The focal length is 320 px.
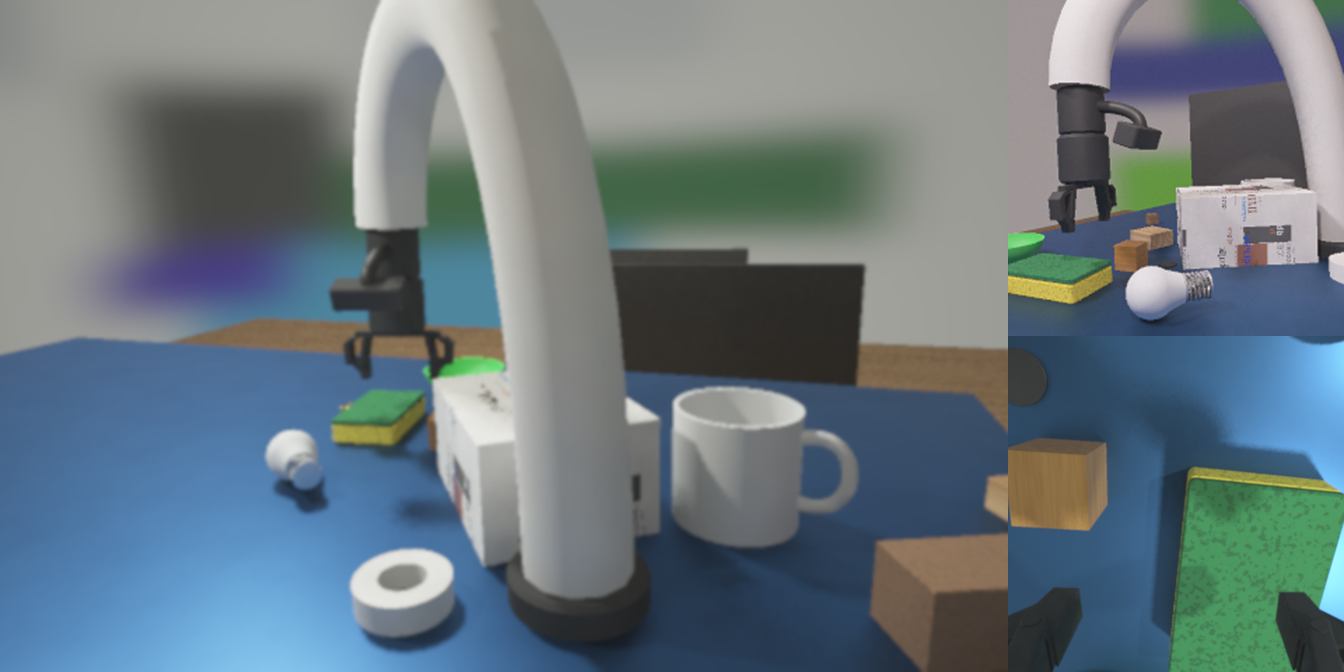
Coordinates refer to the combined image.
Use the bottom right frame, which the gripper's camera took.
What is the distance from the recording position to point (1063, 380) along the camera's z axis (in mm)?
143

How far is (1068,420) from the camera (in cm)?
14.8

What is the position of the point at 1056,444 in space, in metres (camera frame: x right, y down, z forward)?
(-0.051, -0.025, 0.138)

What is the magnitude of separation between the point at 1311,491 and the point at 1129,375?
93 mm

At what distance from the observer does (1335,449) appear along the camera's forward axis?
5.80 inches

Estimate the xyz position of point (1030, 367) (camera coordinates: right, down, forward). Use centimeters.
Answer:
(-6.2, -5.8, 14.0)

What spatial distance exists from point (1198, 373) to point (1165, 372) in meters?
0.01

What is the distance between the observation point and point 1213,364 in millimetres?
137

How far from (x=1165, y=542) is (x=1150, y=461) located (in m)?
0.04

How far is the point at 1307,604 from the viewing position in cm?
9.5

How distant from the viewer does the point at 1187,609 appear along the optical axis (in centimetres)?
15.0

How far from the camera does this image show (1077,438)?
151mm

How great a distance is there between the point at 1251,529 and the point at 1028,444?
100 mm

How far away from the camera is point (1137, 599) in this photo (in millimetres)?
180

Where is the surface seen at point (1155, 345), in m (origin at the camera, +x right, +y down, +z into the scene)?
(-0.009, -0.068, 0.136)

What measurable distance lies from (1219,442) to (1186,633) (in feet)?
0.31

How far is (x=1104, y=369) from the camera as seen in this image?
0.460ft
